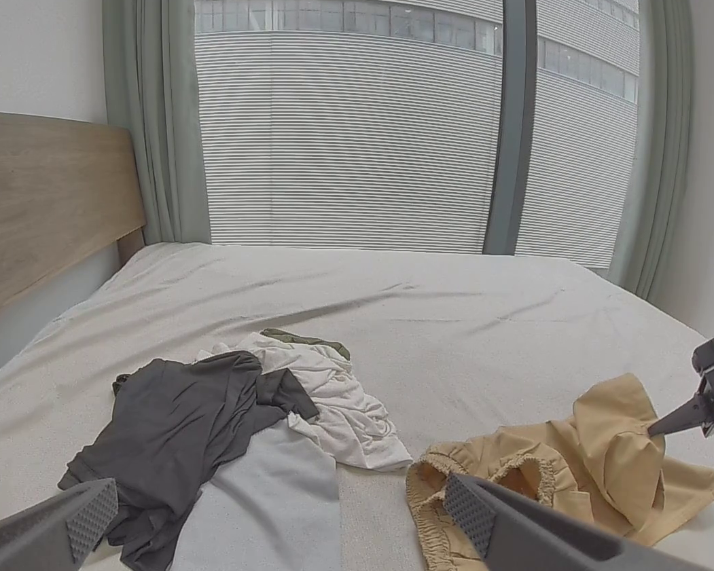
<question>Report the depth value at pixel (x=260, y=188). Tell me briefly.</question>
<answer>I'd say 146 centimeters.</answer>
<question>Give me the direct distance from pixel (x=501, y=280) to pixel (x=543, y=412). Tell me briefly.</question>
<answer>72 centimeters</answer>
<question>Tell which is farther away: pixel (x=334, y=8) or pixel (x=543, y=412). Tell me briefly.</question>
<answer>pixel (x=334, y=8)</answer>
